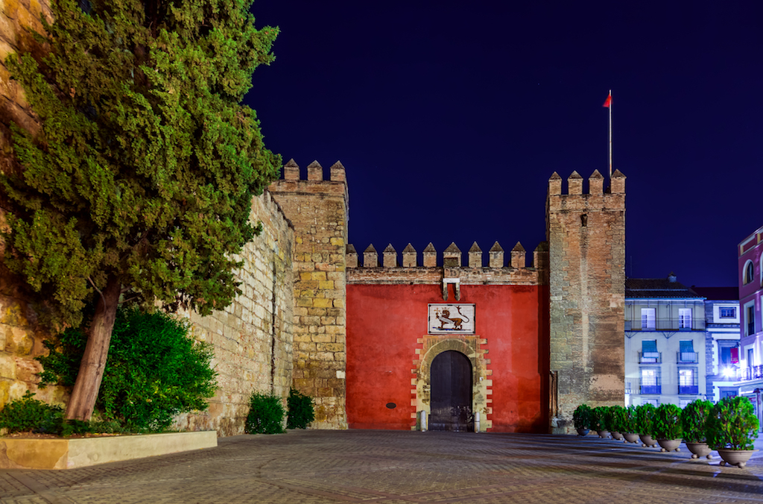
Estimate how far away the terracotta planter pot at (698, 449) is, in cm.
872.7
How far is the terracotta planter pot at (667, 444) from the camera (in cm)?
983.6
